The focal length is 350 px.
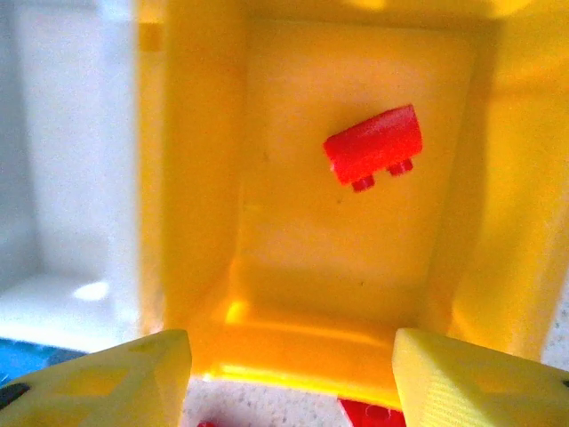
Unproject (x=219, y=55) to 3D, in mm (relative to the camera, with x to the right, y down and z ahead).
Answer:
(-24, -59, 126)

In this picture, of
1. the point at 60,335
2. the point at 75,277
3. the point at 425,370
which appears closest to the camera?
the point at 425,370

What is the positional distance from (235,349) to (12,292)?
0.129 meters

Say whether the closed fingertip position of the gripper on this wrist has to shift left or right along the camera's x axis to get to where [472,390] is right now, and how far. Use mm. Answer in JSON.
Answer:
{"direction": "right", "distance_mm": 31}

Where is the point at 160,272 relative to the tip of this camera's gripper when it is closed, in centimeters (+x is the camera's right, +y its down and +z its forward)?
(-4.1, -1.7, 1.6)

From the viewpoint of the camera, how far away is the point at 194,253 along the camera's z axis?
0.131m

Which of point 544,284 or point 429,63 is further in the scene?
point 429,63

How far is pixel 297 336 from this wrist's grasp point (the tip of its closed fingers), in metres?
0.084

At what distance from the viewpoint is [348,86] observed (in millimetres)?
155

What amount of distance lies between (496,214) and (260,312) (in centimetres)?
12.3

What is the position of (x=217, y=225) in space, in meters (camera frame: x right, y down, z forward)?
(-0.030, 0.004, 0.151)

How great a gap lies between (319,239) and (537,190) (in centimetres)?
9.7

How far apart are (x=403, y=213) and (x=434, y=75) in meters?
0.063

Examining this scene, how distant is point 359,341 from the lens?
0.566ft

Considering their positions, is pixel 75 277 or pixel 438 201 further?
pixel 75 277

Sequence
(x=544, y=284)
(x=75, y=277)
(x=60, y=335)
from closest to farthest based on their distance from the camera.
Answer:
(x=544, y=284), (x=60, y=335), (x=75, y=277)

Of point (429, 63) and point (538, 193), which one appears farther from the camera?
point (429, 63)

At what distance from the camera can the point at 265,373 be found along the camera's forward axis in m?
0.153

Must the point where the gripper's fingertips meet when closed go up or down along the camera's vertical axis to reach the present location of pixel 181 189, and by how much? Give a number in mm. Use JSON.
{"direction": "up", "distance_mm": 44}

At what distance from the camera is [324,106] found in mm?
159

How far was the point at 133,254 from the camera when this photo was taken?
0.351 feet

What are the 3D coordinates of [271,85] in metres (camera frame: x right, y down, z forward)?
(-0.007, -0.060, 0.160)

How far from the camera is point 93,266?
204 millimetres

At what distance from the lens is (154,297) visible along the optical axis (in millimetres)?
110

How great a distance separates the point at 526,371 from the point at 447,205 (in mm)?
103

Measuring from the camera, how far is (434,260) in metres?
0.168

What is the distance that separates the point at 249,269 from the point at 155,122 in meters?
0.107
